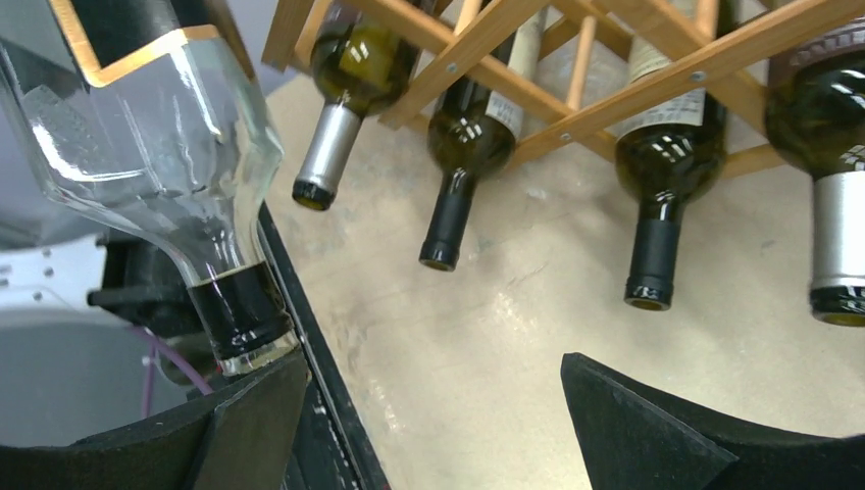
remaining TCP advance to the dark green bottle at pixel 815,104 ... 127 millimetres.
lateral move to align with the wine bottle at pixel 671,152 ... Right 161 millimetres.
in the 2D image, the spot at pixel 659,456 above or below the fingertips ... Below.
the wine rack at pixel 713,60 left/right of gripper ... Right.
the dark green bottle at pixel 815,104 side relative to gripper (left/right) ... Right.
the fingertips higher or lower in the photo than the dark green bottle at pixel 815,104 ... Lower.
